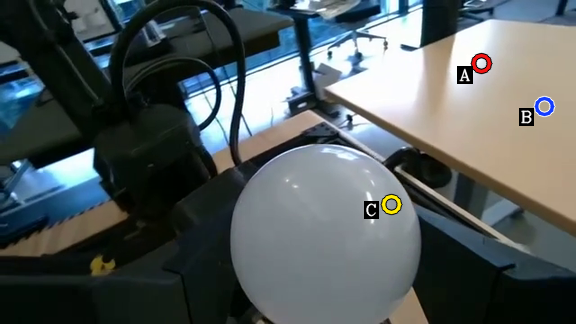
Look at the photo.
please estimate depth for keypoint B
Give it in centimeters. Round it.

55cm.

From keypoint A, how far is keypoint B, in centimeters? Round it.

23cm.

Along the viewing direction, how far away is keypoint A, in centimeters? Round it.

73cm.

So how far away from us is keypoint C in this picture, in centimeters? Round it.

8cm.

